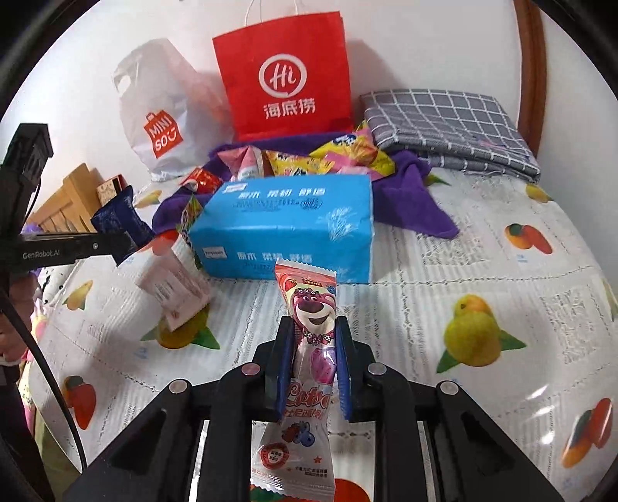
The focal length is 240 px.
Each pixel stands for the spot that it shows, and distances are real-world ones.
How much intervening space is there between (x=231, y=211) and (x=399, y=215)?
16.4 cm

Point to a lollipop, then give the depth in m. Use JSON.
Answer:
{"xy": [309, 348], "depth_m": 0.099}

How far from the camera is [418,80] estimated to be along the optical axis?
0.375 meters

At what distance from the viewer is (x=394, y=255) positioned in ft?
0.697

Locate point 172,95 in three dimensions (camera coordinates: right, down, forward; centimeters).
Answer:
(-26.5, -31.1, 30.2)

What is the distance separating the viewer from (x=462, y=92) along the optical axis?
34.9cm

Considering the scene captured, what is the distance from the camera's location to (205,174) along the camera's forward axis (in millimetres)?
322

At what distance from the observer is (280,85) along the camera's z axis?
1.073 ft

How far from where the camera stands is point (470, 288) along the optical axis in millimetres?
174

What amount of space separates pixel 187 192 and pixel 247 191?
169mm

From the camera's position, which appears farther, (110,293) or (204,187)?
(204,187)

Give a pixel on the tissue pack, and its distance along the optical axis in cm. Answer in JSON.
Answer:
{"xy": [286, 228], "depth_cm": 16.8}

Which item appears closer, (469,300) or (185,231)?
(469,300)

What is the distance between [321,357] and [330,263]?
3.69 inches

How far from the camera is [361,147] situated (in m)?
0.278

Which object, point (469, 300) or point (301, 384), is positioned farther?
point (469, 300)

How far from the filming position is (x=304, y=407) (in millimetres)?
87

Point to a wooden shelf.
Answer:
(66, 201)

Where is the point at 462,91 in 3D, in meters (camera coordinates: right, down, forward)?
(0.345, -0.396, 0.360)

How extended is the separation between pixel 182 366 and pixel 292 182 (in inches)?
7.25
